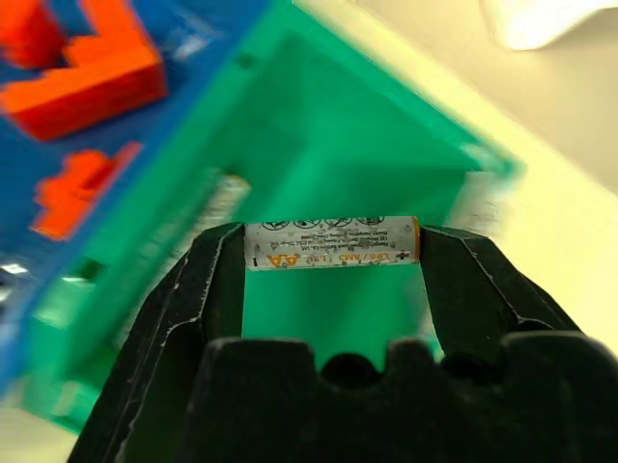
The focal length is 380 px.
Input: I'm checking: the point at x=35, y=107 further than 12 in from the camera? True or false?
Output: False
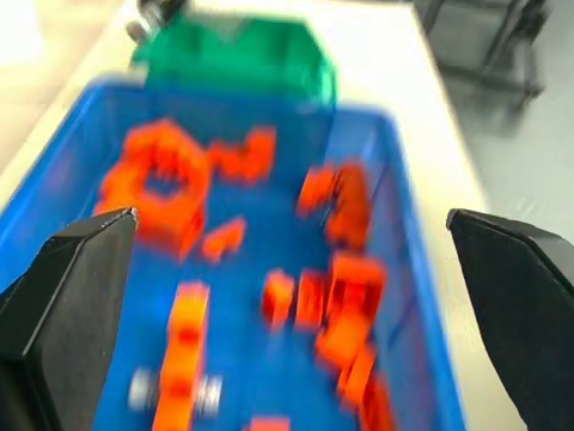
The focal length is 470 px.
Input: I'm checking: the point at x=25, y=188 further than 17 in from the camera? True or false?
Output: False
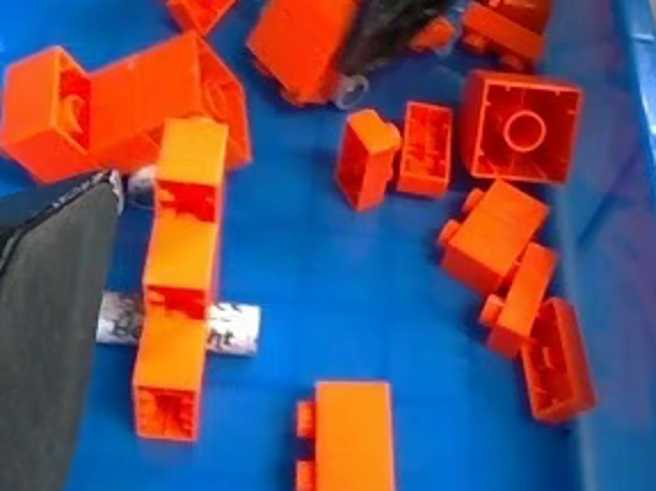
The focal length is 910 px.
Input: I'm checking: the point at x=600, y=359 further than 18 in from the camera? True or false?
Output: False
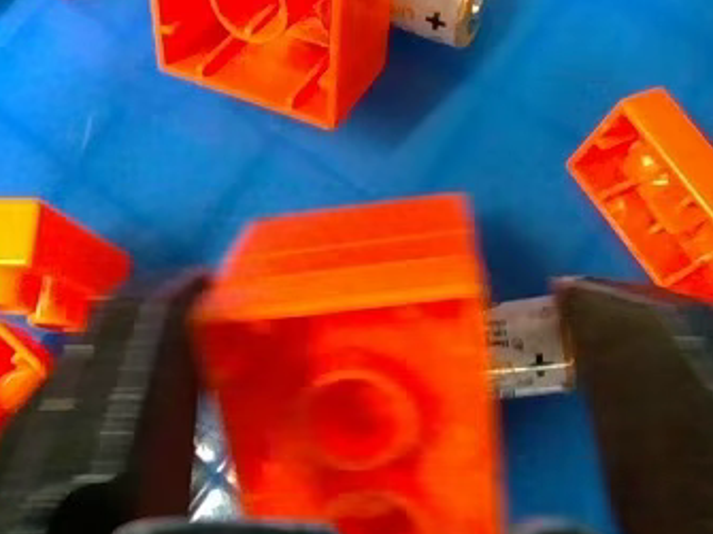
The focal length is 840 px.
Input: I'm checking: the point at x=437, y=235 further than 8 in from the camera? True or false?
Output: False
